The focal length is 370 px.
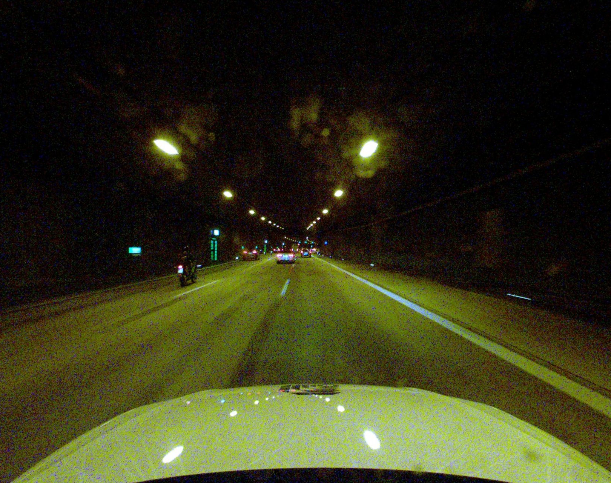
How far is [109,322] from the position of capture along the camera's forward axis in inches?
314

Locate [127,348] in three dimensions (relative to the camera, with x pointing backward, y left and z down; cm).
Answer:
(-584, 285, 168)

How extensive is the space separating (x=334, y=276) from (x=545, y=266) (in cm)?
1138

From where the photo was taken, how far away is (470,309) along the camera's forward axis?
8.99 meters

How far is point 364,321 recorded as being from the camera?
24.9 ft

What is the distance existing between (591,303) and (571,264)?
105 centimetres

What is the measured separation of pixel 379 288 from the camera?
45.4ft

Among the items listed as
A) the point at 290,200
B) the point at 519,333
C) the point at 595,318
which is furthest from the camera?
the point at 290,200

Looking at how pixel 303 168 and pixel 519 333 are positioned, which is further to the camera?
pixel 303 168

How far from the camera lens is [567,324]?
7.10 metres

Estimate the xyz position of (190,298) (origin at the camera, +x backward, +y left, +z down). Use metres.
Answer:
(-11.70, 3.69, 1.80)

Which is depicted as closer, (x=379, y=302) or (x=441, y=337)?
(x=441, y=337)

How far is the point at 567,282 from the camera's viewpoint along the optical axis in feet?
30.3

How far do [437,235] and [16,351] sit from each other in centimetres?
1688

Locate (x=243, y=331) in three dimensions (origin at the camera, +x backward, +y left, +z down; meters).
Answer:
(-6.90, 1.18, 1.67)

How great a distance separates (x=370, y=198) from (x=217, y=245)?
22.1 m

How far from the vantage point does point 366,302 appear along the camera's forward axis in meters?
10.4

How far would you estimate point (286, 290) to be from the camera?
45.2ft

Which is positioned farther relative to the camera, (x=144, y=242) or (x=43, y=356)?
(x=144, y=242)

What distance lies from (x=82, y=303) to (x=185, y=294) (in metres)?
3.12

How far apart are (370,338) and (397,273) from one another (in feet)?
53.3

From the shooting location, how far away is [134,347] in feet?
19.4

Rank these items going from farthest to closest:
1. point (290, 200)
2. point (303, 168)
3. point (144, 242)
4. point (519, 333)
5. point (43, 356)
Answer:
point (290, 200) > point (144, 242) > point (303, 168) > point (519, 333) > point (43, 356)
